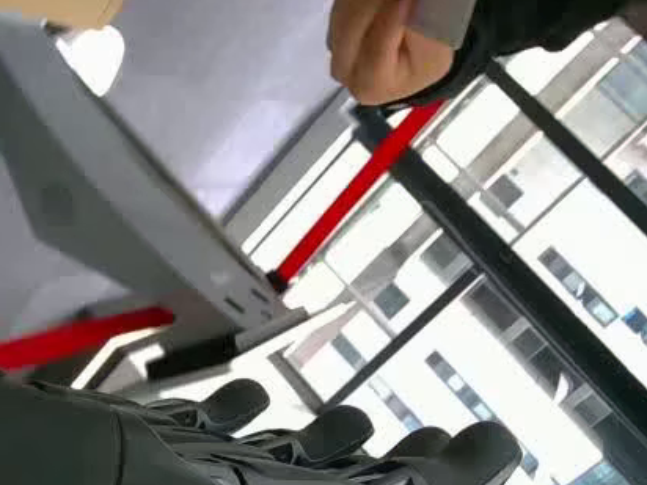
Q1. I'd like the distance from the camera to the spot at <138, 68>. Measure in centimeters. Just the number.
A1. 226.6

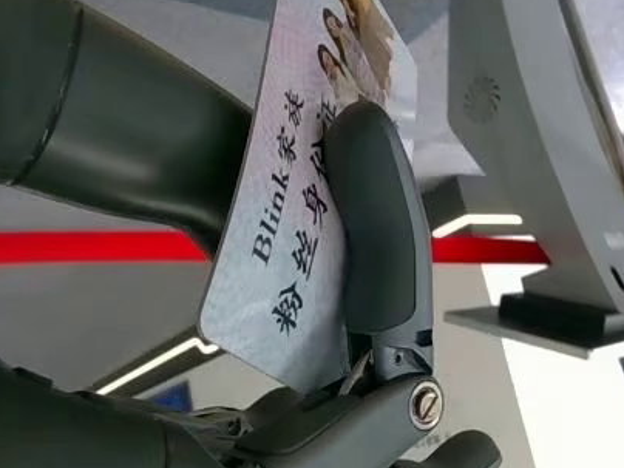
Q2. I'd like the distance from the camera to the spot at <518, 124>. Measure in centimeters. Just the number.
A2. 123.7

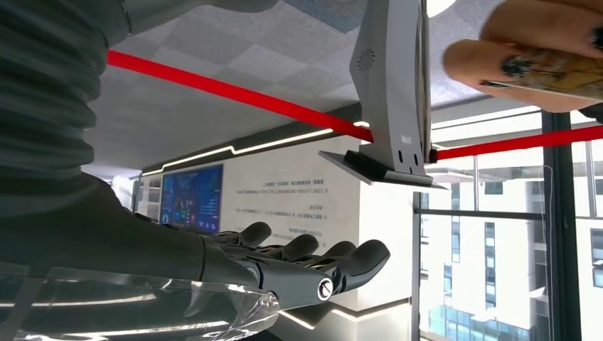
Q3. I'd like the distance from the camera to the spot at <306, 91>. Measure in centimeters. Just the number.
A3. 313.1

